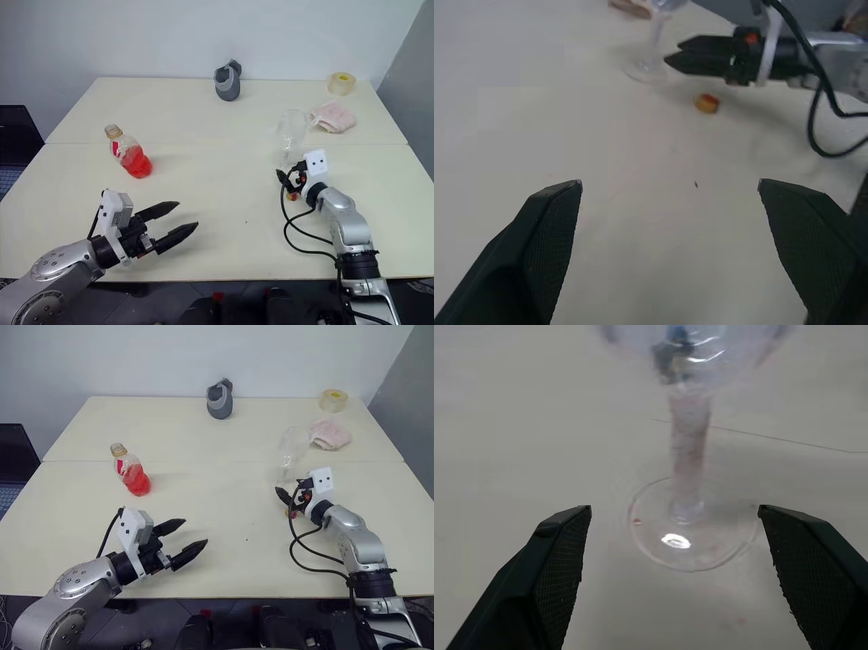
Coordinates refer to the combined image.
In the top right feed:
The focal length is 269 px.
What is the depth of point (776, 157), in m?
0.311
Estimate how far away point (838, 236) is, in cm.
6.3
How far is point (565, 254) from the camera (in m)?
0.085
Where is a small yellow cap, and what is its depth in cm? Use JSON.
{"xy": [707, 103], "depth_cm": 33.8}
